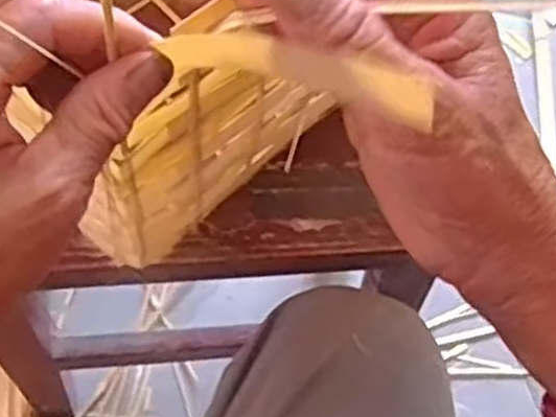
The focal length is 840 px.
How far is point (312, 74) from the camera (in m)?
0.263
